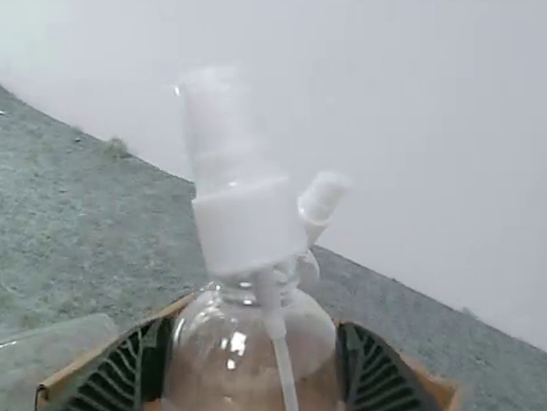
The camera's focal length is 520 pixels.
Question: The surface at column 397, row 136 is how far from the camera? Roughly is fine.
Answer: 46 cm

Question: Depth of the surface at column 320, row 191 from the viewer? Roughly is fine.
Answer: 26 cm

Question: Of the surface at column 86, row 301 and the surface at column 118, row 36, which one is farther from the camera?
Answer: the surface at column 118, row 36

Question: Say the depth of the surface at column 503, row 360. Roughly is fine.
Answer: 42 cm

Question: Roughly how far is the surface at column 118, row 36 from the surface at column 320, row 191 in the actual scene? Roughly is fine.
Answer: 40 cm

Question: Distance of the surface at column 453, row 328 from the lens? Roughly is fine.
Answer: 45 cm

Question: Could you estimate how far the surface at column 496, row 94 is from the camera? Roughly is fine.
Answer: 42 cm

